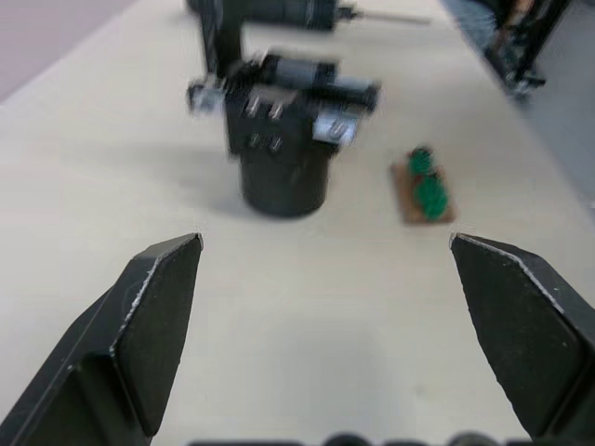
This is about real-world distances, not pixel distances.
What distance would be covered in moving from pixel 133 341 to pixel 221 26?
117 mm

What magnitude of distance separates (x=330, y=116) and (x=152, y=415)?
116 millimetres

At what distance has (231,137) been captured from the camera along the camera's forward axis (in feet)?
0.49

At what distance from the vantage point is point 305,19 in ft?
1.25

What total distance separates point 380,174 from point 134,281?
0.549 ft

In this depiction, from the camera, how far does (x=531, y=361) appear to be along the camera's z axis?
6.9 centimetres

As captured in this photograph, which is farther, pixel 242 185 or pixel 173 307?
pixel 242 185

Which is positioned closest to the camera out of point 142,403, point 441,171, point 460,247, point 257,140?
point 142,403

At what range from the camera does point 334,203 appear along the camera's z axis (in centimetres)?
19.5

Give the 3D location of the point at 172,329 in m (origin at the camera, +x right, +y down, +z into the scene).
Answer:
(-0.026, 0.023, 0.078)

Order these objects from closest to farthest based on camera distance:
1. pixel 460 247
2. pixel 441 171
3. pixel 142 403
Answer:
pixel 142 403
pixel 460 247
pixel 441 171

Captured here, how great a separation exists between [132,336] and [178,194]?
13.9 cm

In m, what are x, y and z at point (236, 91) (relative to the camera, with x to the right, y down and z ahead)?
(-0.024, -0.051, 0.145)

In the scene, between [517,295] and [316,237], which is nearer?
[517,295]

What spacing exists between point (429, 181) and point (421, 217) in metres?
0.02

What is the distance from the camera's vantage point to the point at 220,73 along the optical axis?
14.5cm

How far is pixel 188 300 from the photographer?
0.09 meters

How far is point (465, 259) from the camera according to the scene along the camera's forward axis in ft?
0.31

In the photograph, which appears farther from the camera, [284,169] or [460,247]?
[284,169]

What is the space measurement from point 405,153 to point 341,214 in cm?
6.8

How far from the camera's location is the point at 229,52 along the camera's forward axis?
0.476 ft

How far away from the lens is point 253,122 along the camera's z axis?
0.467 feet

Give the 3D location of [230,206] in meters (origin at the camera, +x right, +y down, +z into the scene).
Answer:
(-0.034, -0.007, 0.190)
